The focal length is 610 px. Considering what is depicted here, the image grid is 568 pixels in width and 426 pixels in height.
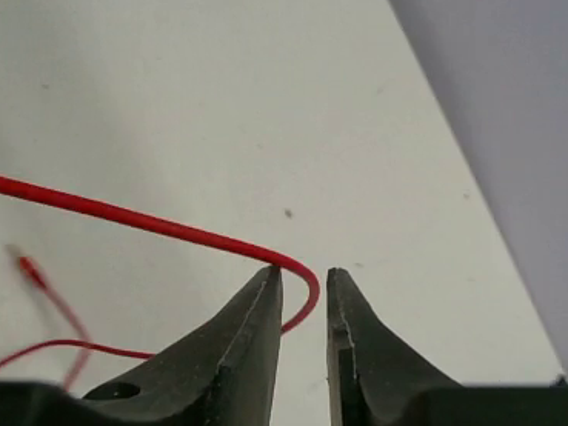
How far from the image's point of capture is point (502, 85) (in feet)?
1.713

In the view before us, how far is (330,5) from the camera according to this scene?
0.529 metres

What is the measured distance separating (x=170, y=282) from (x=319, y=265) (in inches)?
4.63

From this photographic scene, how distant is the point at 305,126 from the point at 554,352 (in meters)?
0.339

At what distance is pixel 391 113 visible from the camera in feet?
1.758

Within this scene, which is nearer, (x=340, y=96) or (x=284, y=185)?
(x=284, y=185)

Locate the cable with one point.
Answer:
[82,203]

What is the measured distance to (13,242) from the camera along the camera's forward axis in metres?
0.354

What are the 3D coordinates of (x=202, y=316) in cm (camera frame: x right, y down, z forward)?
(-5.3, 6.8, 40.1)

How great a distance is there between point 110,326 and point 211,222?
3.84 inches

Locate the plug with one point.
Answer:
(31, 274)

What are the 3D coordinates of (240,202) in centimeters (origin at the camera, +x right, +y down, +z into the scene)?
(-3.0, -0.8, 43.6)

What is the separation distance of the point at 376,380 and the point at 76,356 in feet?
1.026

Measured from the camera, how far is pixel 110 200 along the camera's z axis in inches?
15.30

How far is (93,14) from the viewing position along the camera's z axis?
0.412 metres

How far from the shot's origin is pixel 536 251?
22.07 inches

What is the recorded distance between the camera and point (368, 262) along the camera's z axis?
0.482 metres

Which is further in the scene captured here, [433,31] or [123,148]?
[433,31]
